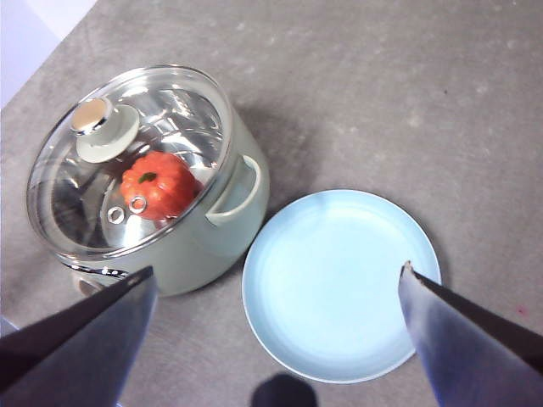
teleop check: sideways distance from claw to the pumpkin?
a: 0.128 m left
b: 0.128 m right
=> a
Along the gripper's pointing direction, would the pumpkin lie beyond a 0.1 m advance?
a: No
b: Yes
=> b
